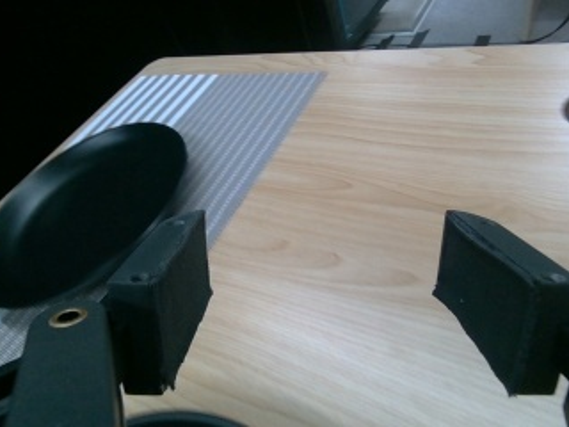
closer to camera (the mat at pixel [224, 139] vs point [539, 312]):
Point [539, 312].
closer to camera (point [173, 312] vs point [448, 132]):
Point [173, 312].
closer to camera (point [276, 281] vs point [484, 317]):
Point [484, 317].
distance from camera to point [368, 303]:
225 millimeters.
